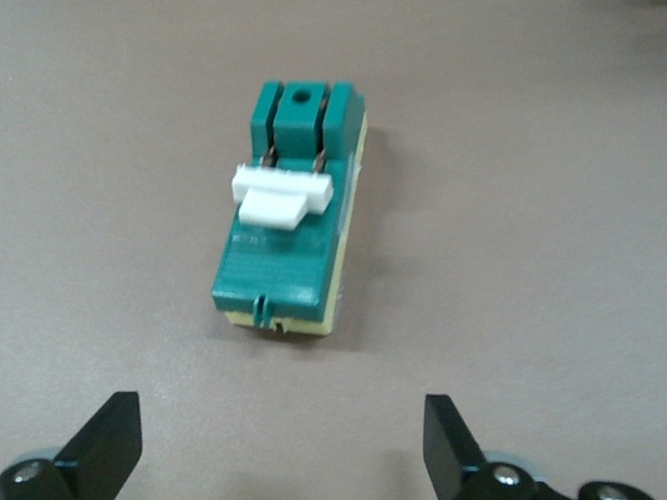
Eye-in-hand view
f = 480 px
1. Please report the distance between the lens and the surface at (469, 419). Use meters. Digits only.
0.175
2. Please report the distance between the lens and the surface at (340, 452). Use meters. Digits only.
0.174
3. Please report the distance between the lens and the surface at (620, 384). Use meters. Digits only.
0.176
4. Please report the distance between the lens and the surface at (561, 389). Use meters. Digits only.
0.177
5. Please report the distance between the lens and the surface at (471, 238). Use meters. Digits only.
0.214
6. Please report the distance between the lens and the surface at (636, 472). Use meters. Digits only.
0.161
